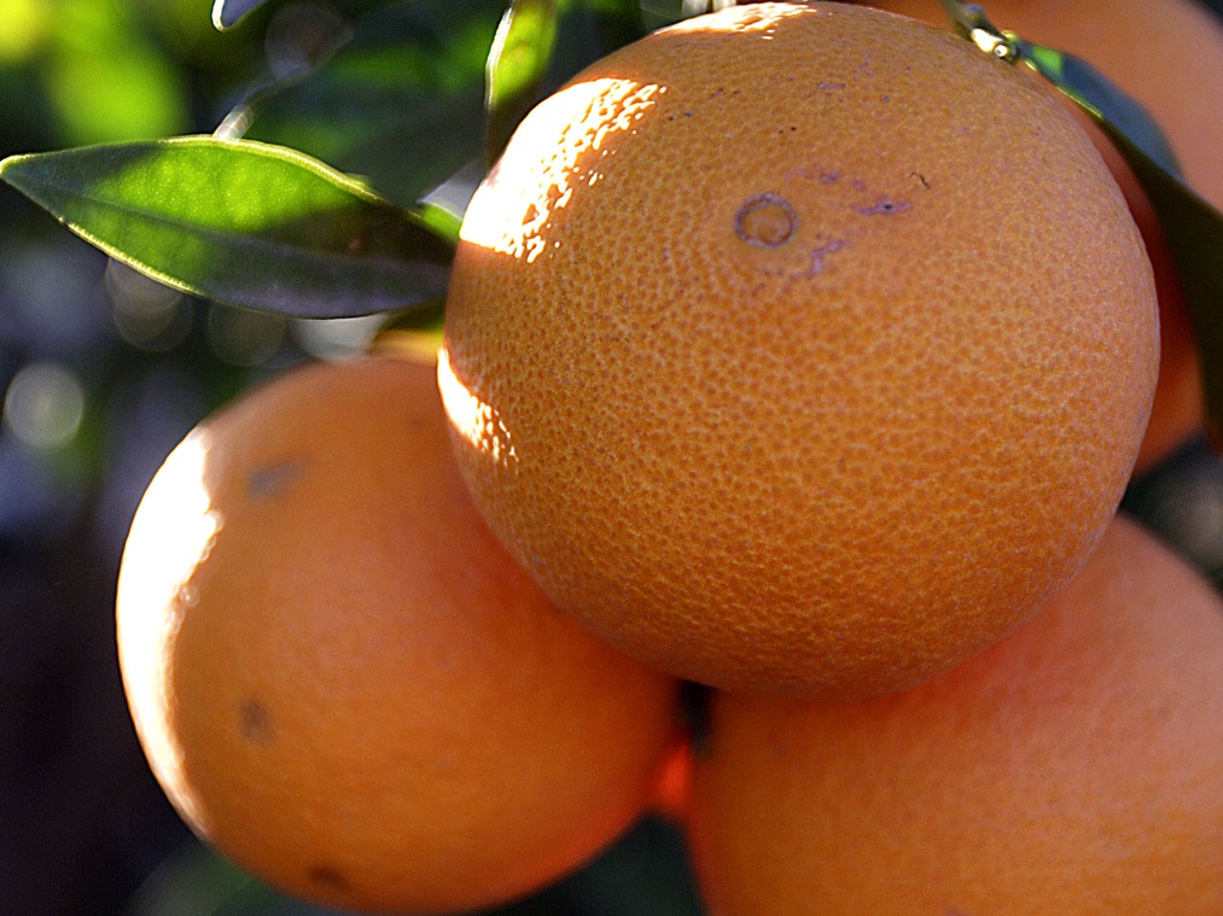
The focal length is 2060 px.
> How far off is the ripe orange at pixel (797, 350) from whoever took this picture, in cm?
~21.1 centimeters
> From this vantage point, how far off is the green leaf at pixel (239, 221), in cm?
~24.7 centimeters
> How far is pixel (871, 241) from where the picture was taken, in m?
~0.211 meters
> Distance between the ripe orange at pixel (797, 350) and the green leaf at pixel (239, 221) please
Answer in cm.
~7.4 centimeters
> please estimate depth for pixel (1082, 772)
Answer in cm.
~25.5 centimeters
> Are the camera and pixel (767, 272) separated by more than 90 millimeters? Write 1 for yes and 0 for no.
1
